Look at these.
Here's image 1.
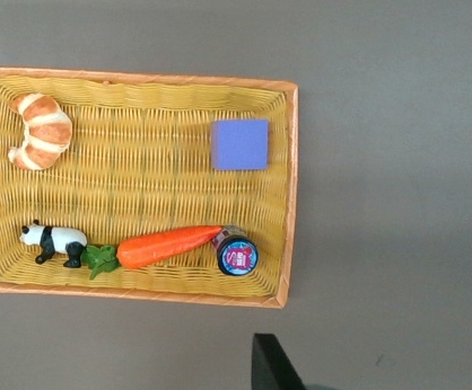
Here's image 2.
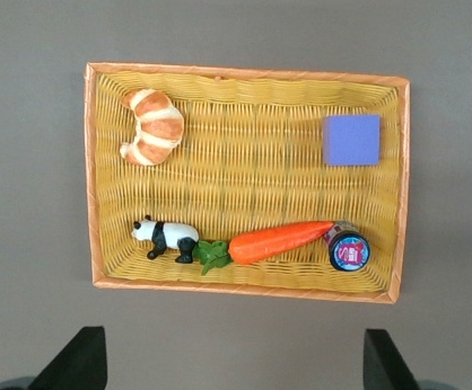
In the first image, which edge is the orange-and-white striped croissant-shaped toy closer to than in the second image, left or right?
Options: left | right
left
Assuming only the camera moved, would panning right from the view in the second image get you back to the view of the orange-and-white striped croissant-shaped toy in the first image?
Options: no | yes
yes
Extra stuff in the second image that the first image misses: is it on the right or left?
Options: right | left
left
